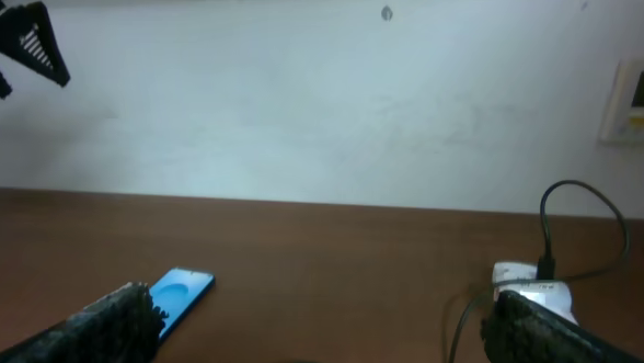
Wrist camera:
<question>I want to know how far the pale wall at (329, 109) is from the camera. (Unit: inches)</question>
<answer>About 24.6 in</answer>
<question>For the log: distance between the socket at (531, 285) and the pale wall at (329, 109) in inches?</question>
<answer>About 15.9 in</answer>
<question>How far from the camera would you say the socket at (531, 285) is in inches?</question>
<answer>About 14.9 in</answer>
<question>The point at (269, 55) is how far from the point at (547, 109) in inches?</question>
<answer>About 18.2 in</answer>
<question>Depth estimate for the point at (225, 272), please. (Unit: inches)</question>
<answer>About 20.1 in</answer>
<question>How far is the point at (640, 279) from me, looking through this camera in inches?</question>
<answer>About 18.4 in</answer>
